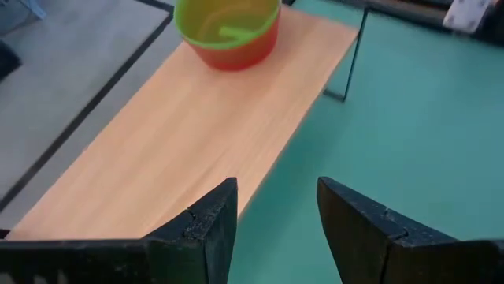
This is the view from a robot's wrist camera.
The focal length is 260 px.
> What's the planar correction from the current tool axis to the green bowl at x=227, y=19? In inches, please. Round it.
Left 2in, up 4in
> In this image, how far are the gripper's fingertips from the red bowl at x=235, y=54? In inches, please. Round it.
About 8in
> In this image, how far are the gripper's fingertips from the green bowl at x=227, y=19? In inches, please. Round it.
About 11in
